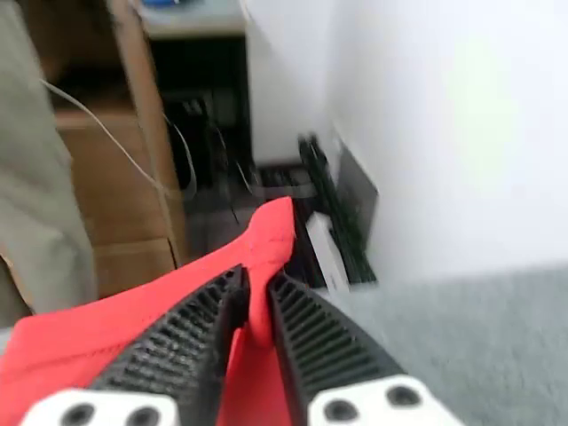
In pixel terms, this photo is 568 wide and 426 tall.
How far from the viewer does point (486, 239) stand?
676 millimetres

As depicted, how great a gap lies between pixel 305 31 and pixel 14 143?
83.7cm

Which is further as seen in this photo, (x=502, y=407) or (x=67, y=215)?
(x=67, y=215)

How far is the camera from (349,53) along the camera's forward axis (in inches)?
41.43

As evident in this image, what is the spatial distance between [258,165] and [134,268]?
564 millimetres

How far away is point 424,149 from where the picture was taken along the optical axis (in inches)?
31.41

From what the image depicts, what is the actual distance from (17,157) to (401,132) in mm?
714

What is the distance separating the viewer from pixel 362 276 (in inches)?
42.80

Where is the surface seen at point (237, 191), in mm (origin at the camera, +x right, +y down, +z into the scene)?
(-156, -65, 1516)

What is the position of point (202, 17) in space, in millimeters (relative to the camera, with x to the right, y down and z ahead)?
(-195, -490, 1038)

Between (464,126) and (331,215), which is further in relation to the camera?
(331,215)

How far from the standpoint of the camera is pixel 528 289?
0.42 metres

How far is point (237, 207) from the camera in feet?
4.79

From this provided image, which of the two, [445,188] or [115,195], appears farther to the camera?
[115,195]

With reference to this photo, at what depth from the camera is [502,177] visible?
0.61m

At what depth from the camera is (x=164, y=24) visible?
1.02 metres

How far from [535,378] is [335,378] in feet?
1.17

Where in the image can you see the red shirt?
[267,234]
